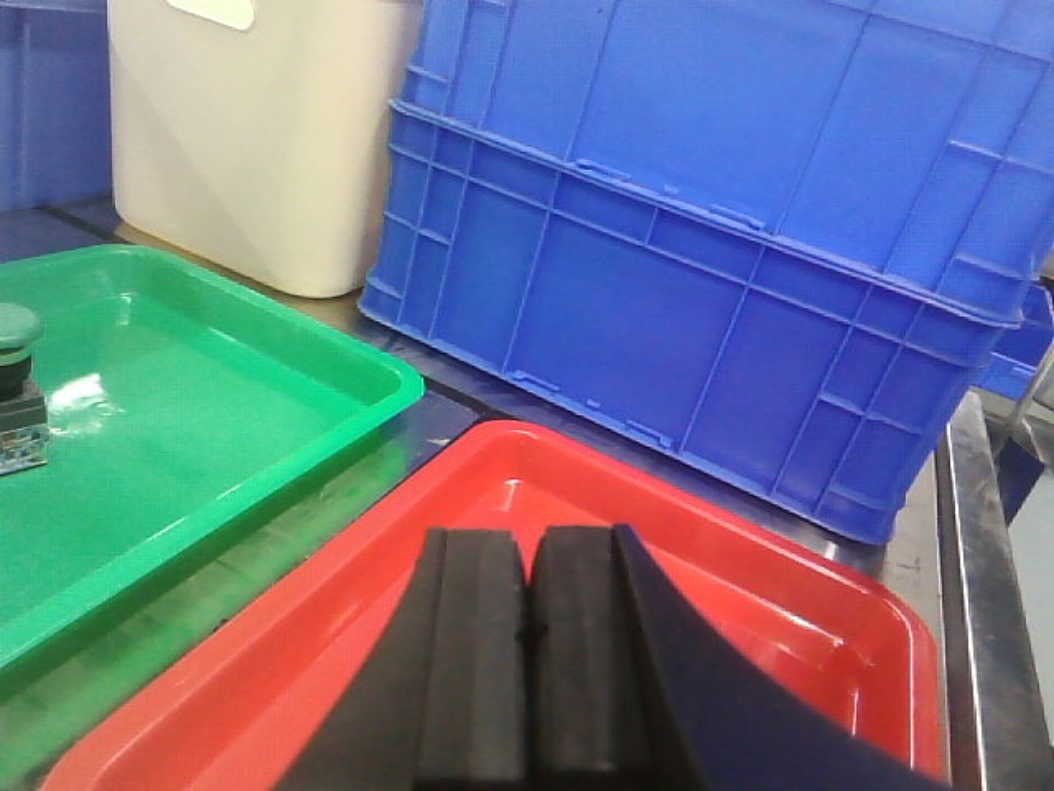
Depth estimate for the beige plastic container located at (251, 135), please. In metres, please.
It's 0.571 metres away.
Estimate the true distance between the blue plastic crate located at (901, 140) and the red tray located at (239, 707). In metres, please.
Close to 0.413 metres.
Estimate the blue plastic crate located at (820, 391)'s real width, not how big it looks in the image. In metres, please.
0.152 metres wide.
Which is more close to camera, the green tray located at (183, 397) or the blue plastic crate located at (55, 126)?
The green tray is in front.
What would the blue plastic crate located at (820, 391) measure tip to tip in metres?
I'd say 0.383 metres.
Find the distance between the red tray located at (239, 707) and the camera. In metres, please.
Somewhere near 0.288 metres.
